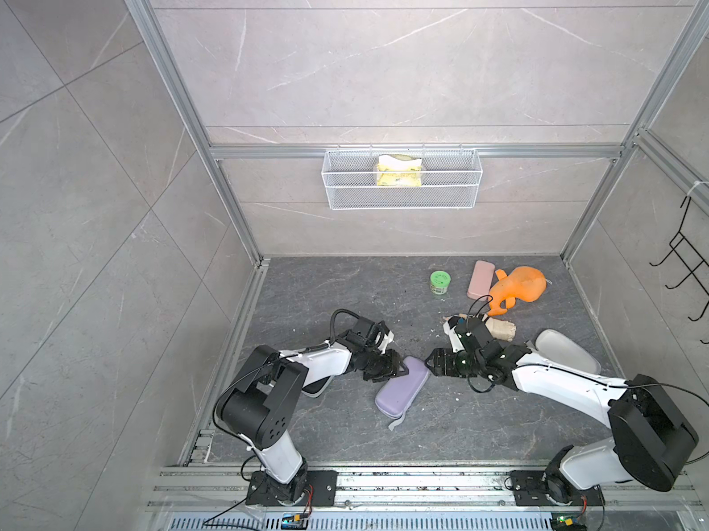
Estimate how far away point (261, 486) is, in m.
0.753
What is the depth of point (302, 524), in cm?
73.4
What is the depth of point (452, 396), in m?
0.896
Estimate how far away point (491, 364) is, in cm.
64.4
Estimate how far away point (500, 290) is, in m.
1.076
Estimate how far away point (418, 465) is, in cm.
80.5
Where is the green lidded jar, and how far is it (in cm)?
(440, 280), 110.2 cm
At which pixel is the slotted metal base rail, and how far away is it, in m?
(350, 503), 0.743 m
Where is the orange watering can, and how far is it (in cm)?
(528, 283), 105.6 cm
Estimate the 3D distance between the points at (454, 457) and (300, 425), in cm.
40.1
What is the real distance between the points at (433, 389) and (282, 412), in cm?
52.6
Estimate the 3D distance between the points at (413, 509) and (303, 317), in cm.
62.0
